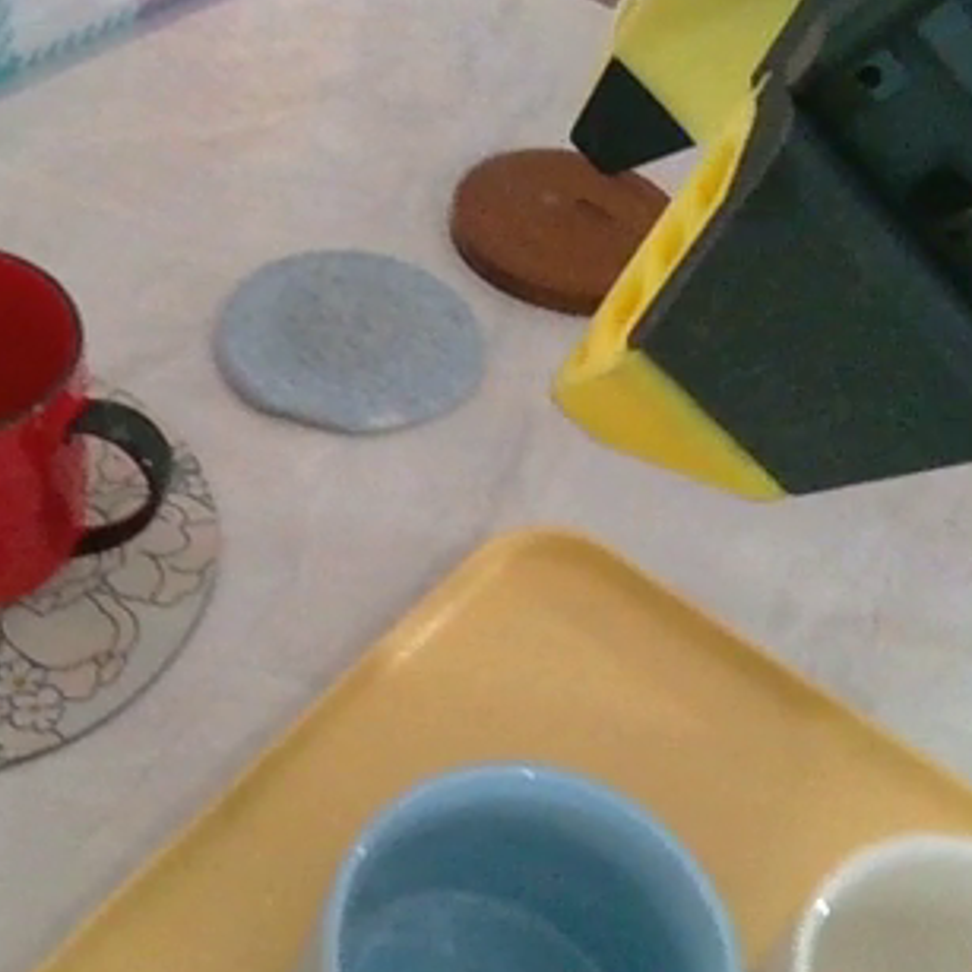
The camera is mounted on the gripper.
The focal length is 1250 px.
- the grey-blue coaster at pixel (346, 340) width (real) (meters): 0.110
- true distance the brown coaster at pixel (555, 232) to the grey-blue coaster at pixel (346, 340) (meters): 0.123
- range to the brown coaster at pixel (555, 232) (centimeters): 55.9
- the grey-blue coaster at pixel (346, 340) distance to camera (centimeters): 50.4
